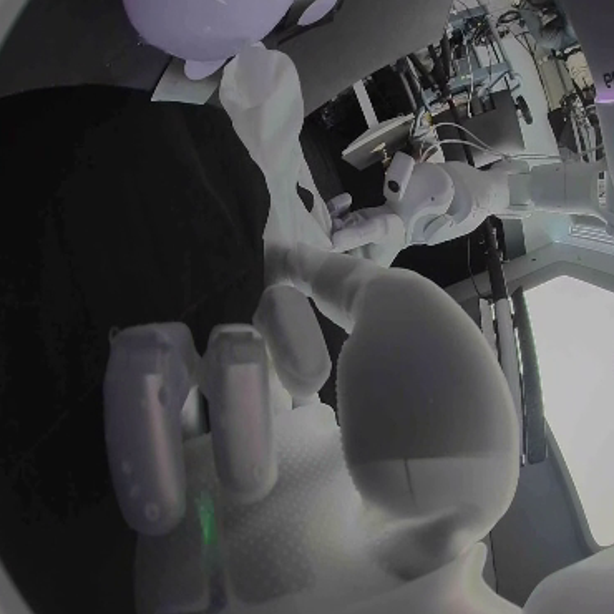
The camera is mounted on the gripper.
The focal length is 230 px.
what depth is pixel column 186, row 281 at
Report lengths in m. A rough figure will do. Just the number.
0.63
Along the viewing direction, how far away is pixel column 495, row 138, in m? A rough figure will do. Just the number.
0.89
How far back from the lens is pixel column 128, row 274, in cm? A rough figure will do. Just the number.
47
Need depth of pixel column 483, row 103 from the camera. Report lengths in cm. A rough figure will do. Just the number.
87
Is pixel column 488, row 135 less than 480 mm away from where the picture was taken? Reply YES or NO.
NO.
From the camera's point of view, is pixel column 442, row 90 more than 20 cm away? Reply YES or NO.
YES.
